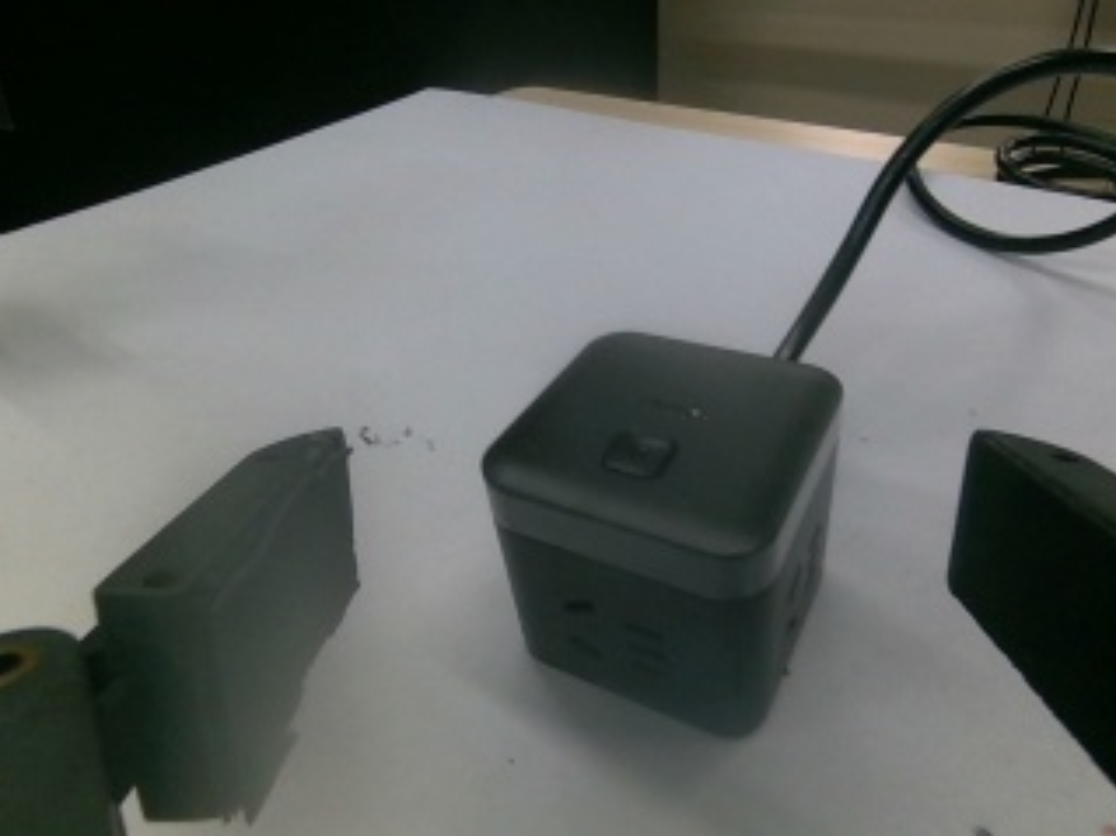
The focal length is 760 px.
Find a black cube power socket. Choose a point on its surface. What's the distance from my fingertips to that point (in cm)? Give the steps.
Where the fingertips would meet: at (643, 463), depth ≈ 11.2 cm
Black cube power socket: at (666, 508), depth ≈ 13.3 cm
Ahead = object depth − fingertip depth = 13.3 − 11.2 = 2.1 cm
Right of the fingertips ≈ 0.6 cm
Down from the fingertips ≈ 0.9 cm
Straight-line distance = √(ahead² + right² + down²) = √(2.1² + 0.6² + 0.9²) = 2.4 cm
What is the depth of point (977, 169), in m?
0.42
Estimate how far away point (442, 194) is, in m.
0.42
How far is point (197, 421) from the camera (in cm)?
27.3
